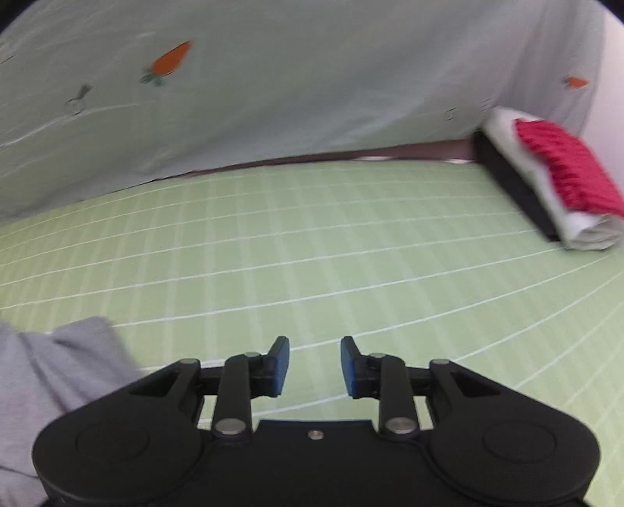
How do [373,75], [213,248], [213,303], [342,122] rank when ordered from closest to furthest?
[213,303], [213,248], [373,75], [342,122]

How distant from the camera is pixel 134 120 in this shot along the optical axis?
295mm

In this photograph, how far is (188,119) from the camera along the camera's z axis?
1.081 ft

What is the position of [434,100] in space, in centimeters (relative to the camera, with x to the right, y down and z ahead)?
(18.5, -27.6, 38.4)

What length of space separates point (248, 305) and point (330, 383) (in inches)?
3.45

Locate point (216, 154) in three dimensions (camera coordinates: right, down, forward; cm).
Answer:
(-15.2, -17.3, 38.7)

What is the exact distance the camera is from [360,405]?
0.17 metres

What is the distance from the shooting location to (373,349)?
0.20m

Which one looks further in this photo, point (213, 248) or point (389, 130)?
point (389, 130)

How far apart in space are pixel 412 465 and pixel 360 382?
4.2cm

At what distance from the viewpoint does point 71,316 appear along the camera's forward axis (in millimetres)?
191

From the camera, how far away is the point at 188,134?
34.9 centimetres

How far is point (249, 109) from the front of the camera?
0.35 m

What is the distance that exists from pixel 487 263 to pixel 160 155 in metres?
0.45

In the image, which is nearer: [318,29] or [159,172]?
[318,29]

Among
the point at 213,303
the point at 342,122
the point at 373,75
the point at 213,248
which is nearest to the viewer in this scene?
the point at 213,303

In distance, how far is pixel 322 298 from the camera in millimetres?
230

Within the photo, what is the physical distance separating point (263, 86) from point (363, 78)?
0.14m

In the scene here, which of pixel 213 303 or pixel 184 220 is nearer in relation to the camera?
pixel 213 303

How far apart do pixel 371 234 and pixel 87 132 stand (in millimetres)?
406

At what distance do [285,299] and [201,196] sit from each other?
0.600 ft

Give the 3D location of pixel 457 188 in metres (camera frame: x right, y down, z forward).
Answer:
(0.201, -0.121, 0.378)

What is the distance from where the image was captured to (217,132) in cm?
36.2
